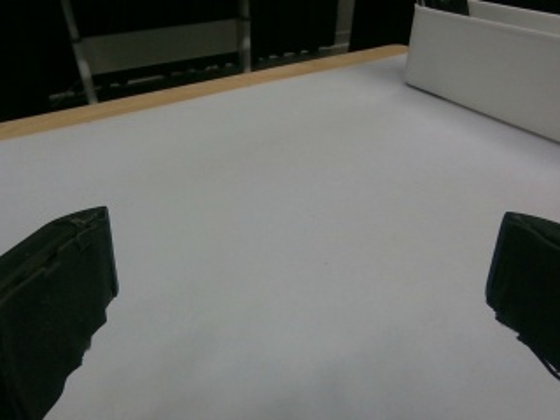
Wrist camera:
### Let me know the depth of the point at (x=83, y=63). Report lengths in centimetres. Answer in a sentence.
I'd estimate 146.2 cm.

### What's the straight distance from the point at (x=245, y=301) over to the point at (x=254, y=158), in centimetres? Tell me briefly.
16.1 cm or so.

### The point at (x=142, y=291) and the point at (x=377, y=65): which is further from the camera? Answer in a sentence.
The point at (x=377, y=65) is farther.

### Compare the point at (x=254, y=158) with the point at (x=245, y=301): which one is closer to the camera? Answer in a sentence.
It's the point at (x=245, y=301).

### camera to the point at (x=406, y=329) distance pls
Report lengths in centimetres. Tell me briefly.
Roughly 21.1 cm from the viewpoint.

### what is distance between the point at (x=377, y=65) and the point at (x=142, y=291)
Report lengths in centimetres. Tell me briefly.
Somewhere around 49.1 cm.

### Is the point at (x=427, y=212) nearer than 40 cm to the camera or not? Answer yes or no.
yes

